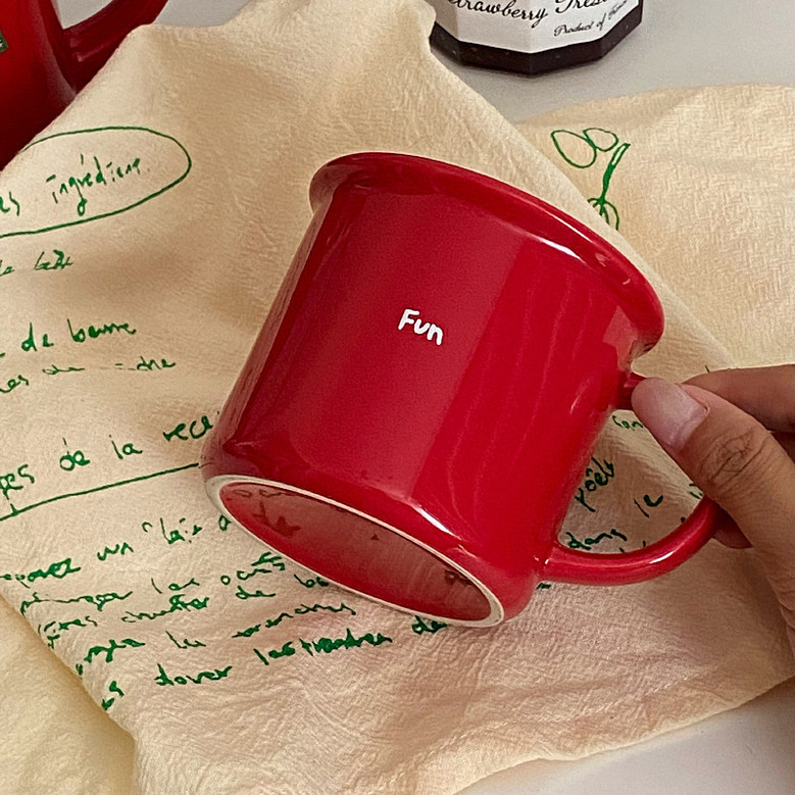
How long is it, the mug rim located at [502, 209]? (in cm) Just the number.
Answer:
7.9
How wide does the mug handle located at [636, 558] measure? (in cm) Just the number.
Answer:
4.1
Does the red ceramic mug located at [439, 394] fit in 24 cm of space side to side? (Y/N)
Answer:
Y
